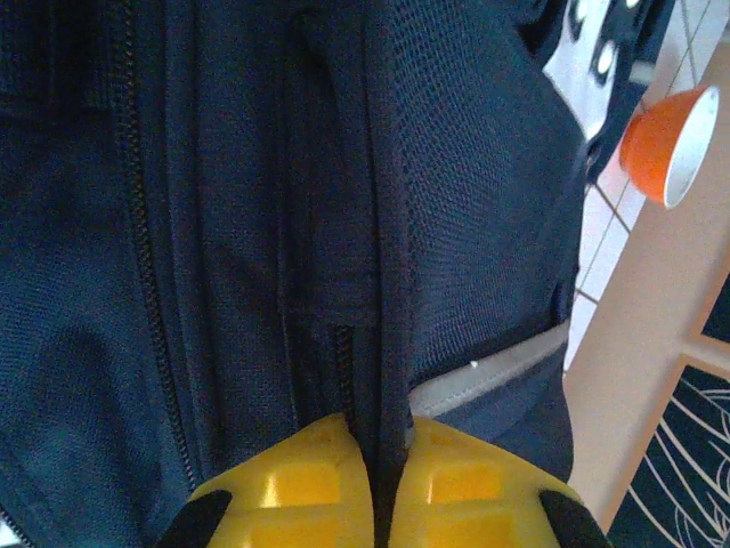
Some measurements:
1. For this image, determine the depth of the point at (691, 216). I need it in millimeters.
593 mm.
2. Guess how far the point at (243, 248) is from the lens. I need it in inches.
4.5 in.
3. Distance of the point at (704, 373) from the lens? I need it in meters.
0.559 m.
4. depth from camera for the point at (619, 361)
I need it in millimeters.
614 mm.
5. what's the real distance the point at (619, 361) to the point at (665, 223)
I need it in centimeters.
19.8 cm.
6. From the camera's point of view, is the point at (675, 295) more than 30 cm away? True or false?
True.
